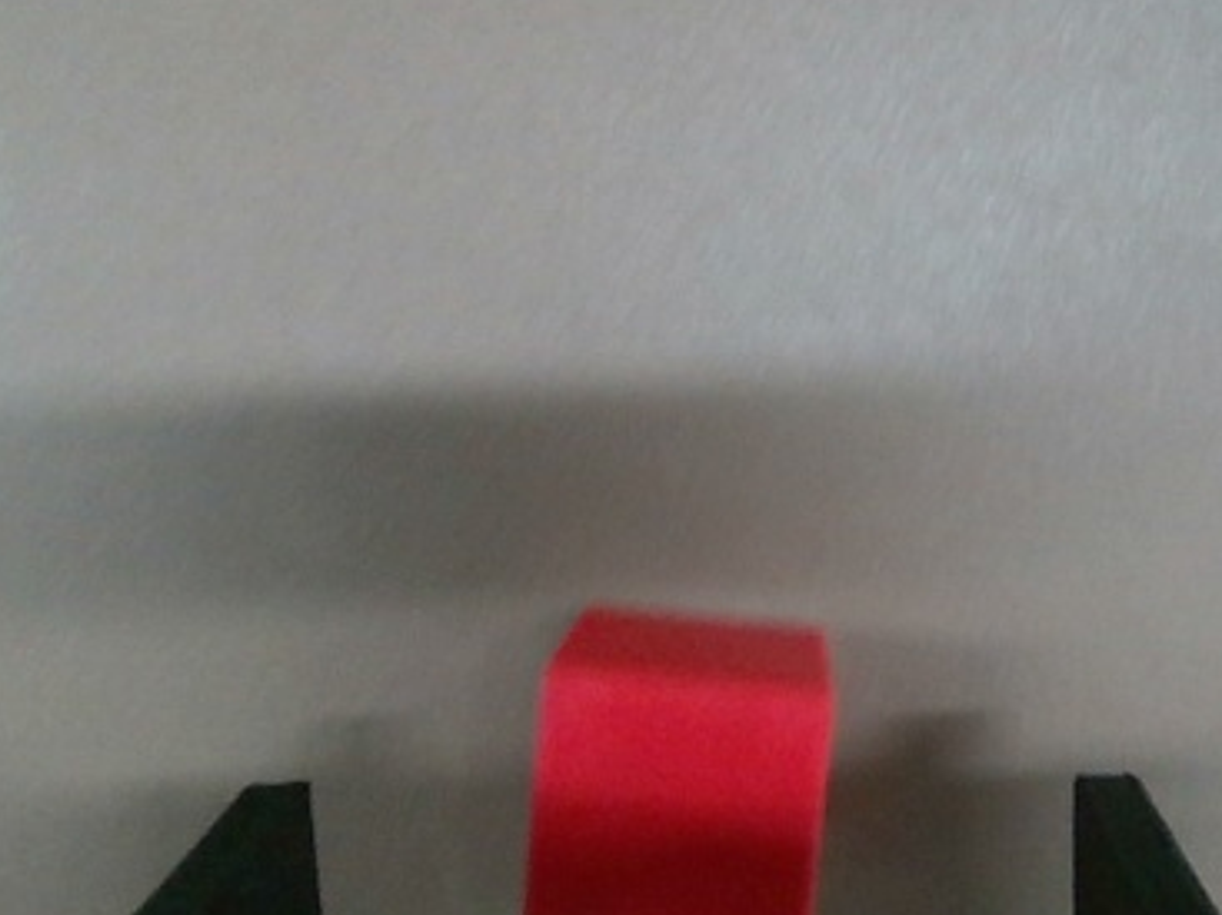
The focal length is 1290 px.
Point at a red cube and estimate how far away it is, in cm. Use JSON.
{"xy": [680, 790], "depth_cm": 15.2}
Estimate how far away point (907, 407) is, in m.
0.178
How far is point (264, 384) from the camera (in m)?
0.178
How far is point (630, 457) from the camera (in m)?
0.179
